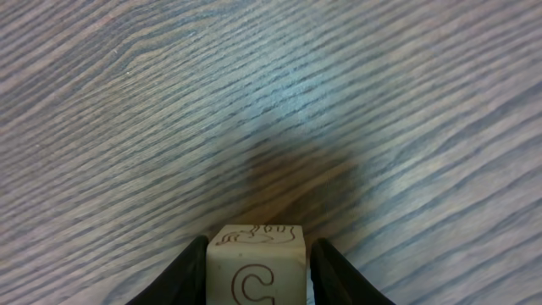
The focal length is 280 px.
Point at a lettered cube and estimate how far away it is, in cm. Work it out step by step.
Location: (257, 262)
Edge pixels: (207, 265), (305, 265)
Size in the image = 305 − 207 = 98 px
Actual size ≈ 2.8 cm
Depth = focal length × actual size / size in the image = 280 × 2.8 / 98 = 8.0 cm
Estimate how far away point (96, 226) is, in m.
0.116
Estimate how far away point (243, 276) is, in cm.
7.8
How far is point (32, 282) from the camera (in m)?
0.118
